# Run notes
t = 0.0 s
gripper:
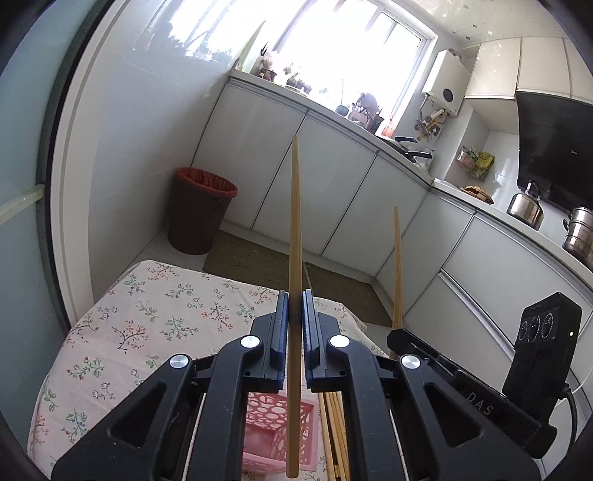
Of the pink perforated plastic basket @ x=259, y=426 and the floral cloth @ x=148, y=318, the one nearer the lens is the pink perforated plastic basket.
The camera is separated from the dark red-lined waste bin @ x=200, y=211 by 78.9 centimeters.
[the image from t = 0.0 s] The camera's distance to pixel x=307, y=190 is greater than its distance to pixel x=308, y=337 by 99.3 centimeters.
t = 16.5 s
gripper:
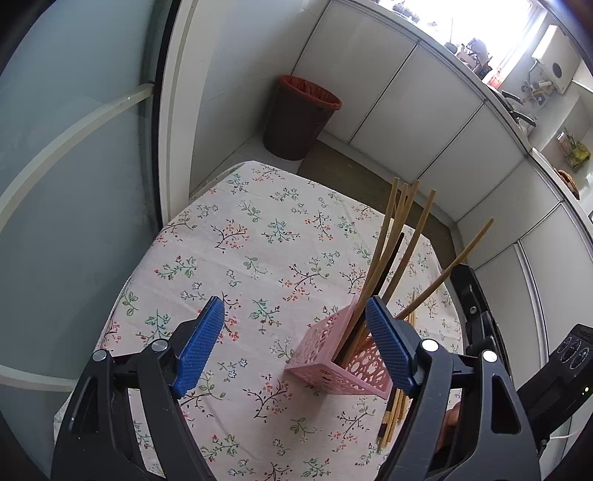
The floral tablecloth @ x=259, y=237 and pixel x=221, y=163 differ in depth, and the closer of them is the floral tablecloth @ x=259, y=237.
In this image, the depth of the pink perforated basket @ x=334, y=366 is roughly 15.9 centimeters.
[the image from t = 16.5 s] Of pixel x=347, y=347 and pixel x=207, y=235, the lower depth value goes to pixel x=347, y=347.
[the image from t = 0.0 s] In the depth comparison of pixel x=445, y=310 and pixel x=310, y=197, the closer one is pixel x=445, y=310.
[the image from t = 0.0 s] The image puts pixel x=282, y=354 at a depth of 8.2 centimeters.
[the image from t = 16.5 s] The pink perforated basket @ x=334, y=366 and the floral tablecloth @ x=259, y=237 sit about 21.4 centimeters from each other.
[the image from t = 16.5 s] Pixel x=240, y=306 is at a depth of 26.0 centimeters.
